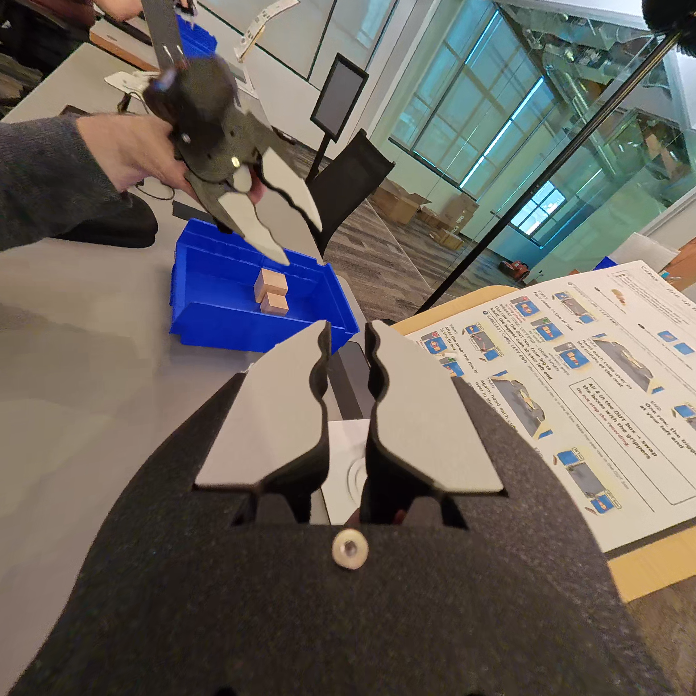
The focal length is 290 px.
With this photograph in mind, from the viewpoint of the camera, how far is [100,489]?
0.29 m

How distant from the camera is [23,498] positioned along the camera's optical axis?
261 millimetres

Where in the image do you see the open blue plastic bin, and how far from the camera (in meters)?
[211, 331], 0.436 meters

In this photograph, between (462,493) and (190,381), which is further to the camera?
(190,381)

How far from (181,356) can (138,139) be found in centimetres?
26.8

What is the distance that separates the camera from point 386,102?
4.24 m

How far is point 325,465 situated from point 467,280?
198.84 inches

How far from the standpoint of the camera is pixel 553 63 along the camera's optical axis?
4.08 m

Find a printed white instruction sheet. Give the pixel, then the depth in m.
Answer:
(564,376), 0.338 m

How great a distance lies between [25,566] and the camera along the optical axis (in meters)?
0.24

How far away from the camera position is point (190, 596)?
4.4cm

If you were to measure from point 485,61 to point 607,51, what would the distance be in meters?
1.75

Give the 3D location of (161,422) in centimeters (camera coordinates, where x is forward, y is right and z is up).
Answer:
(36.2, -23.1, -9.2)

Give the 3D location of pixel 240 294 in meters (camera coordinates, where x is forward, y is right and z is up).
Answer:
(0.588, -0.216, 0.107)

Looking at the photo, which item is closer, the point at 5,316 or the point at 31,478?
the point at 31,478

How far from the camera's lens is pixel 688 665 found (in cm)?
161.2

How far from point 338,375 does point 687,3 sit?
6.094ft

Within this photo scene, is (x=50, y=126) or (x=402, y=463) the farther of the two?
(x=50, y=126)

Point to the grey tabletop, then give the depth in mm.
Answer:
[75,376], 344 mm

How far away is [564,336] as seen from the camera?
366 mm
